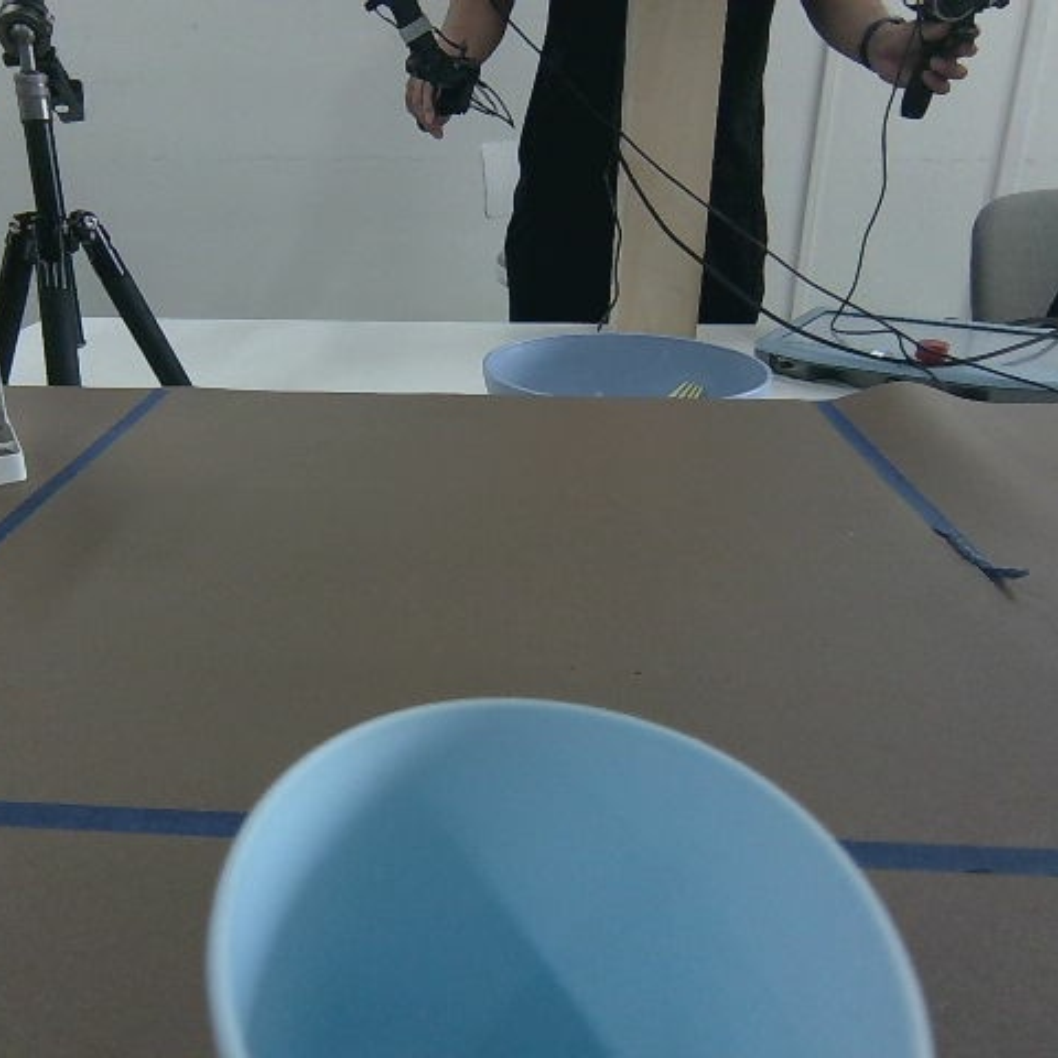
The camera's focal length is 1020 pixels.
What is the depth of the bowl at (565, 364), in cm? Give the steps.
Real size ~ 19.6 cm
Opposite edges: (483, 363), (765, 367)
Size in the image = sqrt((765 - 483)**2 + (367 - 363)**2) = 282 px
Depth = focal length * real size / size in the image = 1020 * 19.6 / 282 = 70.9 cm
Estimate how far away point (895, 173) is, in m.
2.271
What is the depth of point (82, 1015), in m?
0.213
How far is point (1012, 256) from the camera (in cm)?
145.6
